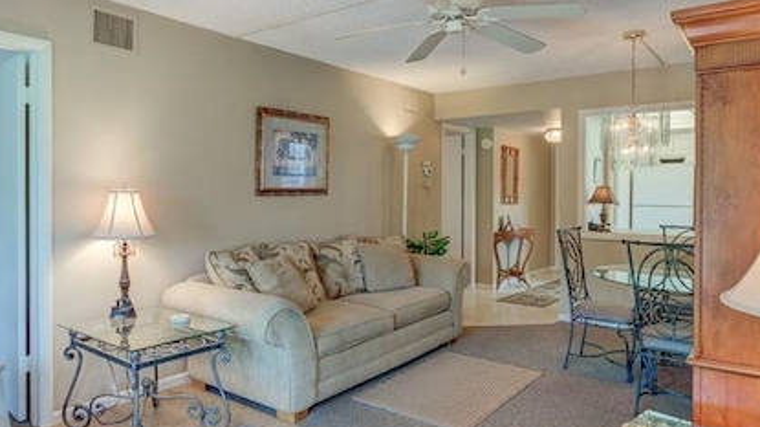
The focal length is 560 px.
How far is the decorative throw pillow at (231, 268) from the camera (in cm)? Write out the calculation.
Edges: (205, 259), (257, 259)
True span ≈ 34.9 cm
Span in the image = 257 - 205 = 52 px
Depth = focal length · true span / span in the image = 560 · 34.9 / 52 = 375.8 cm
